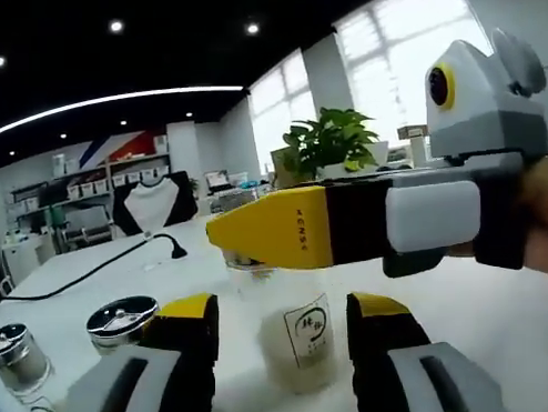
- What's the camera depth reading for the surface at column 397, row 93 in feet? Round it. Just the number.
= 6
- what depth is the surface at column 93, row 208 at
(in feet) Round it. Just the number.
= 12
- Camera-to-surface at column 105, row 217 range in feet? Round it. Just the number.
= 12
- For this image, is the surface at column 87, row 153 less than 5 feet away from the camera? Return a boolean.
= false
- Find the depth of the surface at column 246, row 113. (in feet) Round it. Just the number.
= 14
